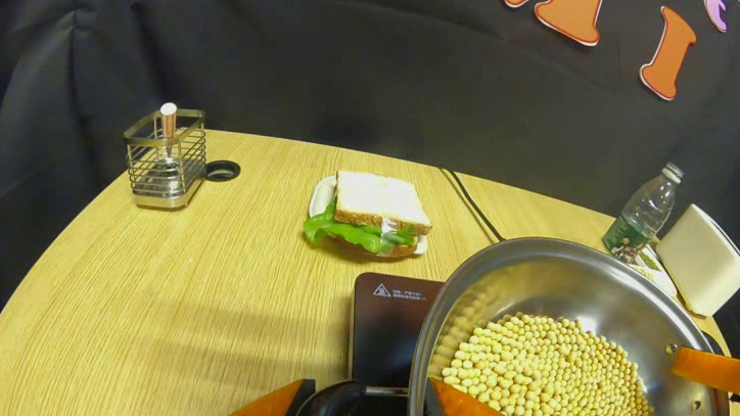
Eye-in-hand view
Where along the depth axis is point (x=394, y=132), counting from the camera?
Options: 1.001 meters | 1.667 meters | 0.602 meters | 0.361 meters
0.602 meters

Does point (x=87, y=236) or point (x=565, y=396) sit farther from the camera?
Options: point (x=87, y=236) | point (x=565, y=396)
point (x=87, y=236)

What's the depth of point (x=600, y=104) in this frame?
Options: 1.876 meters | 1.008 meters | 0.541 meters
0.541 meters

